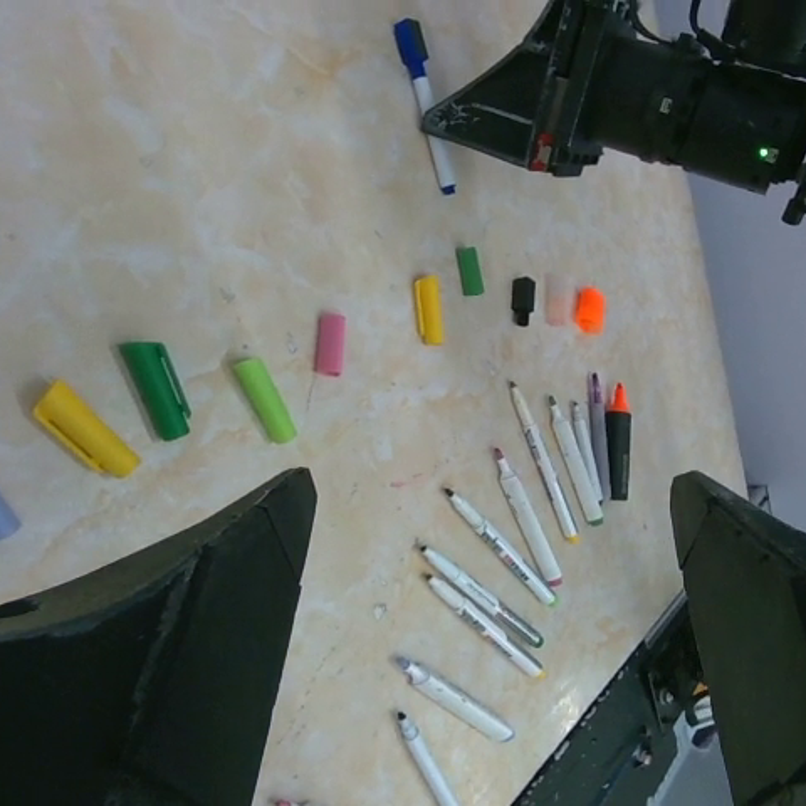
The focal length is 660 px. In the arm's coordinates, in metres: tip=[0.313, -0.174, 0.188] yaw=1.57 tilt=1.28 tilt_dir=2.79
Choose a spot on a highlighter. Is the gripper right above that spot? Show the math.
Highlighter: pixel (62, 412)
Where the gripper would land: (168, 521)
Gap right in the image ≈ -0.047 m
Gap up in the image ≈ 0.036 m
Image right, in the arm's axes = (cos(yaw), sin(yaw)) = (cos(1.57), sin(1.57)) = (0.001, 1.000)
Image up, in the arm's axes = (-sin(yaw), cos(yaw)) = (-1.000, 0.001)
Move = gap right × image right + gap up × image up = -0.047 × (0.001, 1.000) + 0.036 × (-1.000, 0.001) = (-0.036, -0.047) m
Goal = tip + move = (0.313, -0.174) + (-0.036, -0.047) = (0.277, -0.221) m
Length of the move = √((-0.036)² + (-0.047)²) = 0.059 m
Lined up (within 0.02 m)? 0.059 ≥ 0.02, so no
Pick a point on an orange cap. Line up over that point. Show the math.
Orange cap: pixel (591, 301)
Where the gripper would land: (168, 521)
Gap right in the image ≈ 0.313 m
Gap up in the image ≈ 0.195 m
Image right, in the arm's axes = (cos(yaw), sin(yaw)) = (cos(1.57), sin(1.57)) = (0.001, 1.000)
Image up, in the arm's axes = (-sin(yaw), cos(yaw)) = (-1.000, 0.001)
Move = gap right × image right + gap up × image up = 0.313 × (0.001, 1.000) + 0.195 × (-1.000, 0.001) = (-0.195, 0.313) m
Goal = tip + move = (0.313, -0.174) + (-0.195, 0.313) = (0.118, 0.139) m
Length of the move = √((-0.195)² + 0.313²) = 0.369 m
Lined up to begin with (within 0.02 m)? 0.369 ≥ 0.02, so no
